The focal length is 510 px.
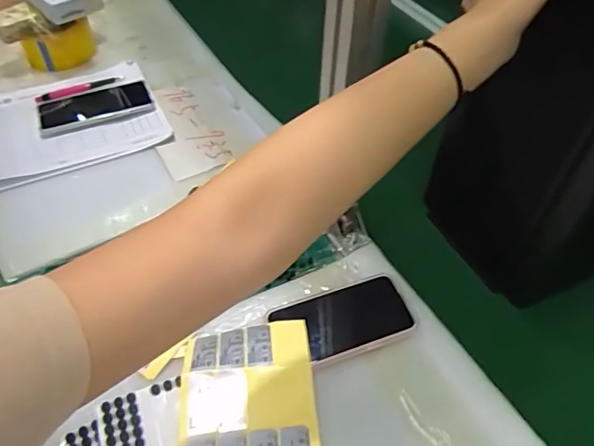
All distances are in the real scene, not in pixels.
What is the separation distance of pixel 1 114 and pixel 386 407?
0.68 metres

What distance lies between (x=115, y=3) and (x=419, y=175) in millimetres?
754

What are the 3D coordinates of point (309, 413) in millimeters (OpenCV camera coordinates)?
(11, 168, 448)

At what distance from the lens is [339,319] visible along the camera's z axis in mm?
528

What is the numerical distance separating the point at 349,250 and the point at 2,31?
2.126ft

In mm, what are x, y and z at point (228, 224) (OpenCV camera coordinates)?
(-39, 1, 291)

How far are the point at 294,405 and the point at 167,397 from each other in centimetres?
12.2

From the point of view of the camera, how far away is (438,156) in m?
0.58

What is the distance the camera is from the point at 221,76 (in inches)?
32.51

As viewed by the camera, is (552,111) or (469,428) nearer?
(469,428)

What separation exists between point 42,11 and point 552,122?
74.5 cm

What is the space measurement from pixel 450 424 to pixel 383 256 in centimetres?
19.2

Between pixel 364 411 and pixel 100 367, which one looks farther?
pixel 364 411

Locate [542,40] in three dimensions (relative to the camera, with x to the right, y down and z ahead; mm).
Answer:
(233, -173, 485)

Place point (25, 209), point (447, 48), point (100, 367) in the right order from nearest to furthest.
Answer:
point (100, 367)
point (447, 48)
point (25, 209)

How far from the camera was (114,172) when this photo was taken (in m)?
0.69

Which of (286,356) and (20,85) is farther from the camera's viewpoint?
(20,85)

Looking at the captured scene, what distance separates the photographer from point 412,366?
502 mm

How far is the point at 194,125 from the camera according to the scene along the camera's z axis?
0.75 m

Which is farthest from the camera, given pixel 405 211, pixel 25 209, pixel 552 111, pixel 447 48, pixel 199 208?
pixel 25 209

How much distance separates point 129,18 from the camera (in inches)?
37.73

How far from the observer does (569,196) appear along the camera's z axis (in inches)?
18.33

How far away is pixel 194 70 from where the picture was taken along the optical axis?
0.84 meters
